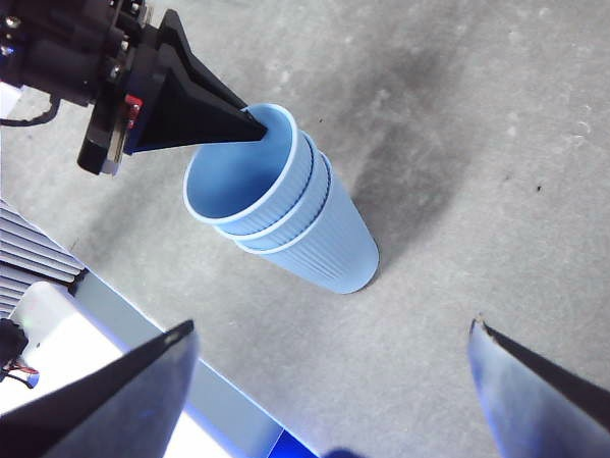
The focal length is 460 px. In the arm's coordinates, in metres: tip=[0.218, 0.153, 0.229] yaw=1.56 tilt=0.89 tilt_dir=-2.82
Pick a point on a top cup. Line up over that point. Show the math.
Top cup: pixel (240, 186)
Spot straight below the gripper: (447, 413)
Gap right in the image ≈ -0.100 m
Gap up in the image ≈ 0.128 m
Image right, in the arm's axes = (cos(yaw), sin(yaw)) = (cos(1.56), sin(1.56)) = (0.011, 1.000)
Image up, in the arm's axes = (-sin(yaw), cos(yaw)) = (-1.000, 0.011)
Move = gap right · image right + gap up · image up = -0.100 · (0.011, 1.000) + 0.128 · (-1.000, 0.011) = (-0.129, -0.099) m
New position = tip + move = (0.218, 0.153) + (-0.129, -0.099) = (0.089, 0.054) m
Length of the move = √((-0.129)² + (-0.099)²) = 0.163 m
Lined up before moving (within 0.02 m)? 0.163 ≥ 0.02, so no
